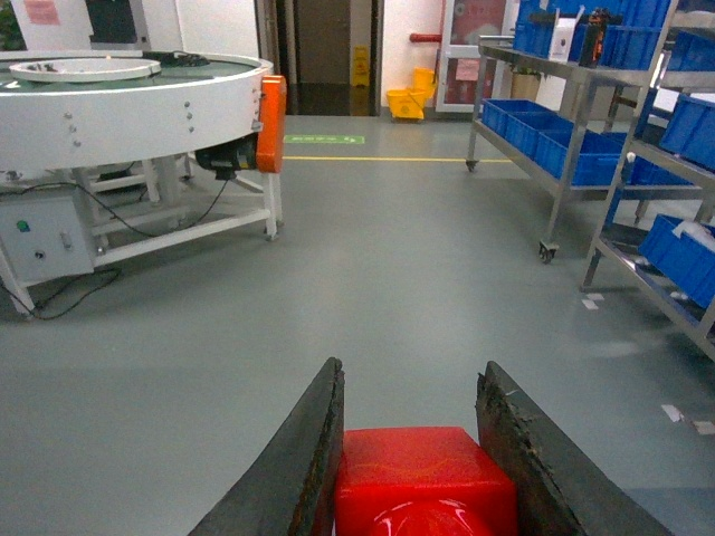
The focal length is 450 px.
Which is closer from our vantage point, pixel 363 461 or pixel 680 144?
pixel 363 461

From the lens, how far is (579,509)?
6.2cm

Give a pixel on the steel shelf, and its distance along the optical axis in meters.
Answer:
(571, 159), 2.011 meters

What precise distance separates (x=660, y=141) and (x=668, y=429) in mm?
1047

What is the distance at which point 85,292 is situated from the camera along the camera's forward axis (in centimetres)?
198.0

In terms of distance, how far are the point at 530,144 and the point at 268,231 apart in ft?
5.041

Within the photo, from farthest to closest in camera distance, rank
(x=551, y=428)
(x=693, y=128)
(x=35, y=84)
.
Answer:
(x=35, y=84) → (x=693, y=128) → (x=551, y=428)

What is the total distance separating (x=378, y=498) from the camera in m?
0.077

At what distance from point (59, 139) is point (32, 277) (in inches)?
23.15

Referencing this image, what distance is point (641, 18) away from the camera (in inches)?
77.54

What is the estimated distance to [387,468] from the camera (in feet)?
0.272

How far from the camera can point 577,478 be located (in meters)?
0.066

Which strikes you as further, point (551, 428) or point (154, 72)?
point (154, 72)

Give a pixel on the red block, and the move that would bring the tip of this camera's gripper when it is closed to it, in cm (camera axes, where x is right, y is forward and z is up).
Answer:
[423,481], offset (0.2, -2.3, -1.3)

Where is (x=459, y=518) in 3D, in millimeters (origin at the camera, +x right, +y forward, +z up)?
(16, 74, -40)

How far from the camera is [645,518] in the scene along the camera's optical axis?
0.062 meters

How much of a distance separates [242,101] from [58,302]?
3.817 ft

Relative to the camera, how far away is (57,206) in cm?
163.5

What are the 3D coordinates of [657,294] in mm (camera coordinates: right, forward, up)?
(1040, 1571, -53)
